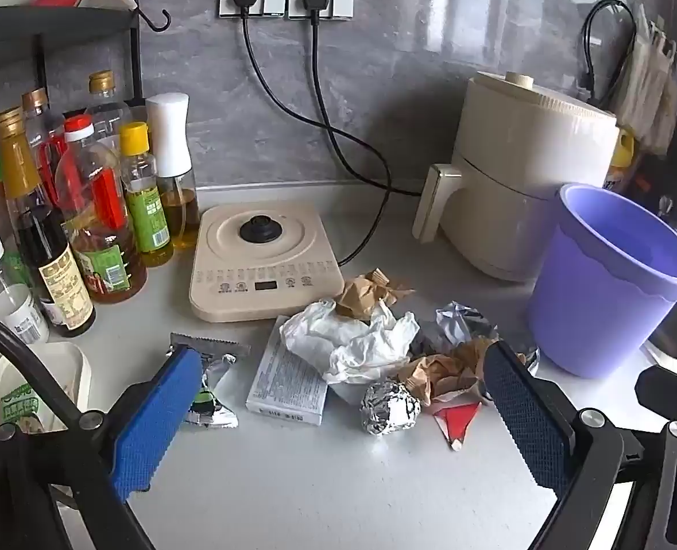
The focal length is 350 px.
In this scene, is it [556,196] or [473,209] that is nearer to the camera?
[556,196]

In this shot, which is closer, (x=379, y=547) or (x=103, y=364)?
(x=379, y=547)

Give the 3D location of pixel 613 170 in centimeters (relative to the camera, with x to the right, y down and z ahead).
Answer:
(59.2, -21.1, 56.3)

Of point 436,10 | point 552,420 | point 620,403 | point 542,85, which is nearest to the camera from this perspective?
point 552,420

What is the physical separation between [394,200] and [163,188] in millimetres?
363

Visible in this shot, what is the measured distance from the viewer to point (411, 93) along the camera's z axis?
0.479m

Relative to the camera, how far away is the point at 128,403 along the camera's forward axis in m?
0.072

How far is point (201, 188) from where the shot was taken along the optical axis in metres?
0.500

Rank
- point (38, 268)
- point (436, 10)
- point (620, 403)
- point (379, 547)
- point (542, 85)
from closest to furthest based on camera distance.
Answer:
point (379, 547) → point (38, 268) → point (620, 403) → point (436, 10) → point (542, 85)

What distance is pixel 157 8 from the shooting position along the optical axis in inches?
12.37

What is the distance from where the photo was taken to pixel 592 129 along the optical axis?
310 mm

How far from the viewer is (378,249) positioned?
0.494 metres

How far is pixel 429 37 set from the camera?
1.387ft

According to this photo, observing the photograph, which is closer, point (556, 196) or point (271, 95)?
point (556, 196)

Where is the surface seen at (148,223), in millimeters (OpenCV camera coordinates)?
(-235, -61, 388)

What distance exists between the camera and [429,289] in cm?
43.6

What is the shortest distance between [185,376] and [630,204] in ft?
1.617

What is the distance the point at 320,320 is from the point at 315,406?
0.086 meters

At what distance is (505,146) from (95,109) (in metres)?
0.529

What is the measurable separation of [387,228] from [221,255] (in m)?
0.257

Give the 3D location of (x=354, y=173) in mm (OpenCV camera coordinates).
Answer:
(24, -158, 535)

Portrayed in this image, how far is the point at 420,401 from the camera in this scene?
271 mm

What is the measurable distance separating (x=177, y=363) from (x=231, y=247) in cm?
35.2
